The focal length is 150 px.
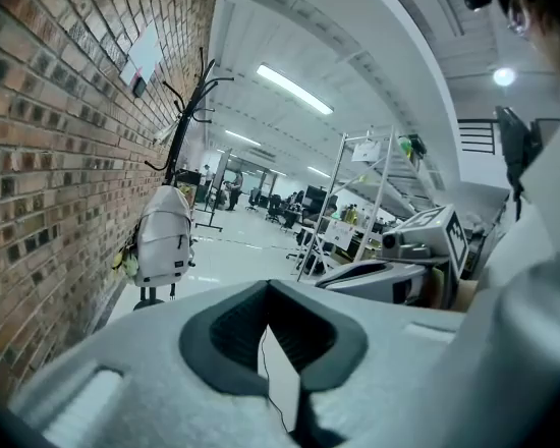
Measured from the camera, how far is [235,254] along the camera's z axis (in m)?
2.423

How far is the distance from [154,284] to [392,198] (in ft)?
6.790

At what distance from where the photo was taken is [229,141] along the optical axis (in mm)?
4100

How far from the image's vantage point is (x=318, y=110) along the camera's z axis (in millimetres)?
2500

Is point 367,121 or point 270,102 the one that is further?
point 270,102

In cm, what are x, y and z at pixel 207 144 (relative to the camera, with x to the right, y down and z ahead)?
(-220.3, -241.8, 399.6)

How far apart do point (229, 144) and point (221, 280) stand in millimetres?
4028

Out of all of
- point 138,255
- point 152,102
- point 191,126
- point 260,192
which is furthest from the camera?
point 260,192

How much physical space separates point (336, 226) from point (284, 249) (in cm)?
197.4

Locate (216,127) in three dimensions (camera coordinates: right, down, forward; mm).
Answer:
(-1900, -2891, 3873)

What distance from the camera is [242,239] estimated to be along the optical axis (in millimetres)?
3050

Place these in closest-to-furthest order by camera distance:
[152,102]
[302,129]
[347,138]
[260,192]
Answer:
[152,102]
[347,138]
[302,129]
[260,192]

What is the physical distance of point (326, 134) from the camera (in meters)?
3.387

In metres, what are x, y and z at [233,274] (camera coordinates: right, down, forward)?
(-0.589, 0.659, 1.900)

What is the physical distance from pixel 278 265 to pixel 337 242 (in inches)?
54.90

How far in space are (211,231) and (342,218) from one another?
7.830ft

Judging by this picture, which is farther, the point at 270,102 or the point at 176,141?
the point at 270,102

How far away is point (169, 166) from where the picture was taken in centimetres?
66.4

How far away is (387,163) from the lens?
1.129m

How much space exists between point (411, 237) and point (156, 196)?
848 millimetres

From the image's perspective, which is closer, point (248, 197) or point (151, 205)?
point (151, 205)

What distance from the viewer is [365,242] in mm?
1172

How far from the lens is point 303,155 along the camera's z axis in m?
4.526
